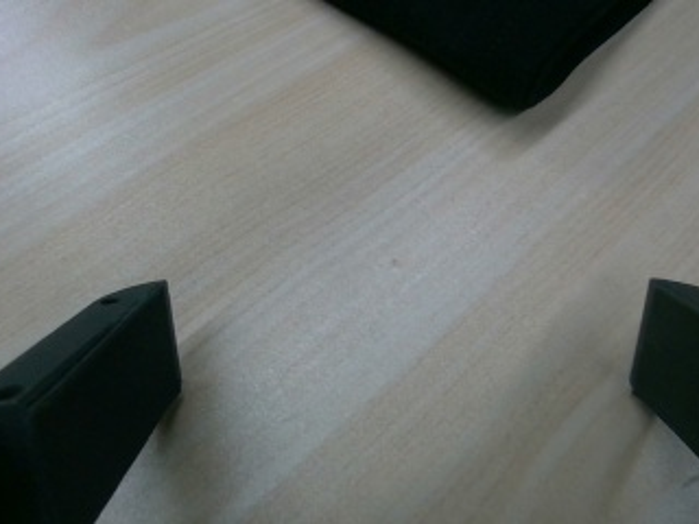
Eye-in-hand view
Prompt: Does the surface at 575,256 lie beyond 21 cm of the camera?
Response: nope

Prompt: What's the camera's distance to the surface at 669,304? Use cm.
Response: 7.6 cm

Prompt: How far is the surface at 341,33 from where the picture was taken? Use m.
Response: 0.156 m

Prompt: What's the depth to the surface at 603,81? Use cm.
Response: 14.4 cm

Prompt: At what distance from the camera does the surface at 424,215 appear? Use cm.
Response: 12.3 cm

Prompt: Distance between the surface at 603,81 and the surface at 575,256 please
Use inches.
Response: 2.6 in

